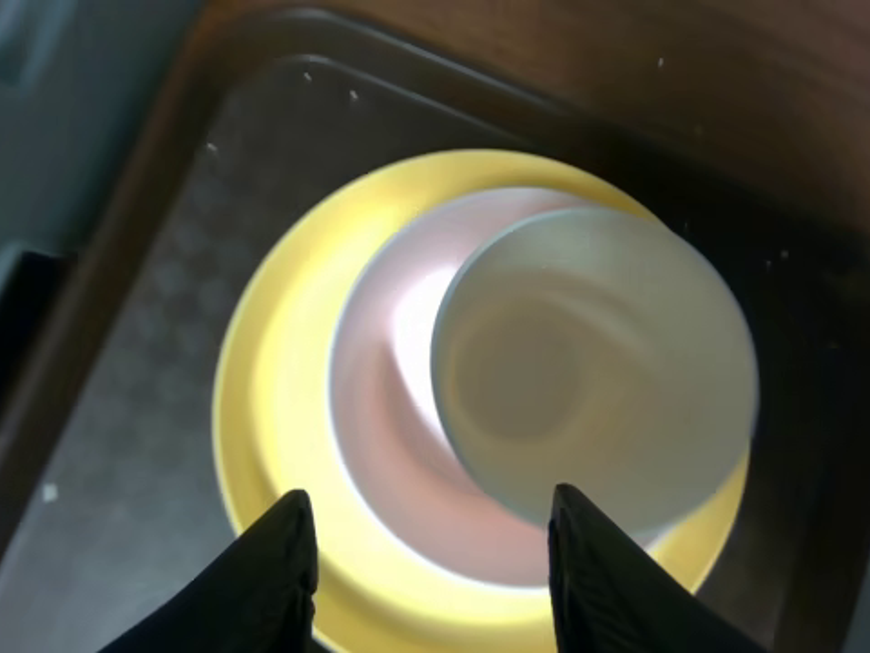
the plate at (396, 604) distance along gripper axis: 76 millimeters
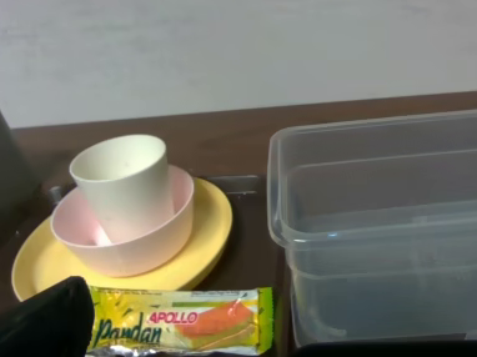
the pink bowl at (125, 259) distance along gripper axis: 181 millimeters
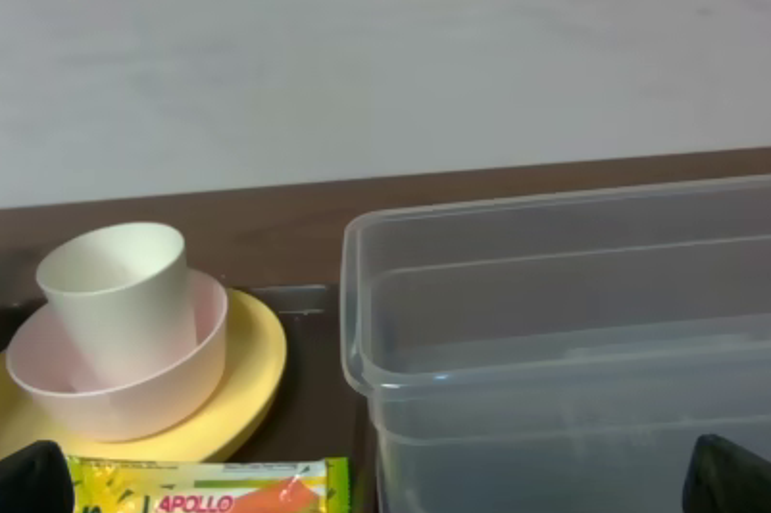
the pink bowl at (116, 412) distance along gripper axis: 181 millimeters
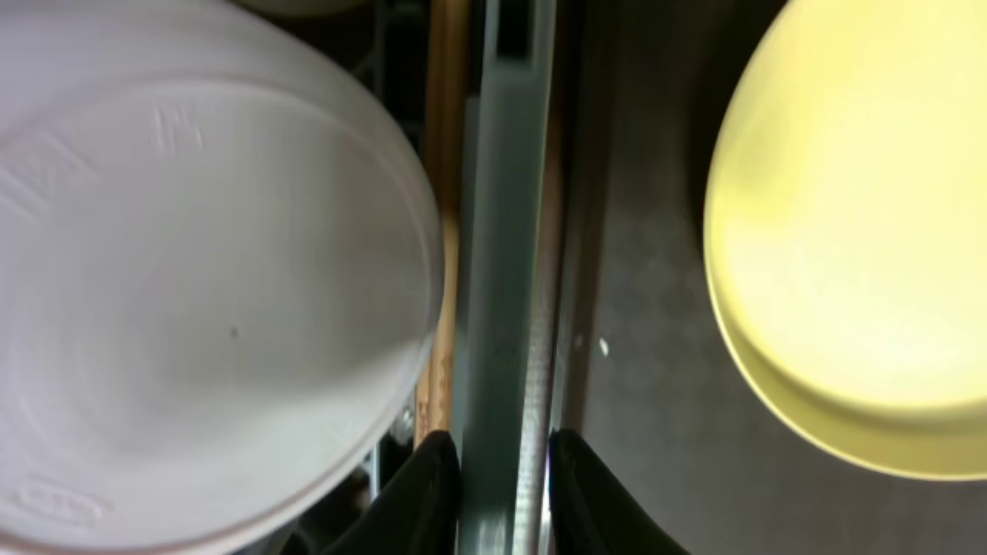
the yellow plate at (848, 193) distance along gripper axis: 90 millimeters
